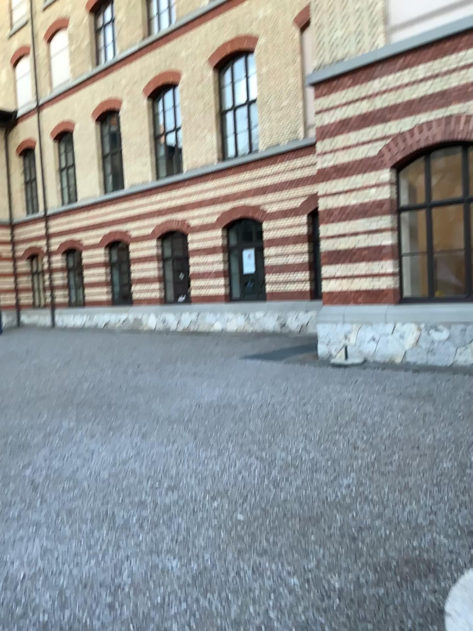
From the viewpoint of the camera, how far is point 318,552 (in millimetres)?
2955

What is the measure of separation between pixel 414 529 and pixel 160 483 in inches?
75.2

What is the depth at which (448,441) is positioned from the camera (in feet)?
14.8

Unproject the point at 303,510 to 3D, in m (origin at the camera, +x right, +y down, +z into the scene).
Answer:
(0.45, 1.34, 3.49)

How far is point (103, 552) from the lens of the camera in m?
3.09

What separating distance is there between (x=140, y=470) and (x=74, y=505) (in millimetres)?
709

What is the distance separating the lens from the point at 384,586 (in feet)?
8.49

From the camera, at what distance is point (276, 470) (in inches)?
166

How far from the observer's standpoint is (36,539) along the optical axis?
3.30 meters

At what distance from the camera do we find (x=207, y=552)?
3.03 meters

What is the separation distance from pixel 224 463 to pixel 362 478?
3.81 ft

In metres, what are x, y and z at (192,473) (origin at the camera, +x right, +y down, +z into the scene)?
(-0.35, 1.34, 4.26)

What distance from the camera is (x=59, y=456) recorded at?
15.8ft

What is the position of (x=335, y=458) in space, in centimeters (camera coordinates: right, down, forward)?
(83, 125, 438)

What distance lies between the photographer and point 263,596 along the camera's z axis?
2.58 m
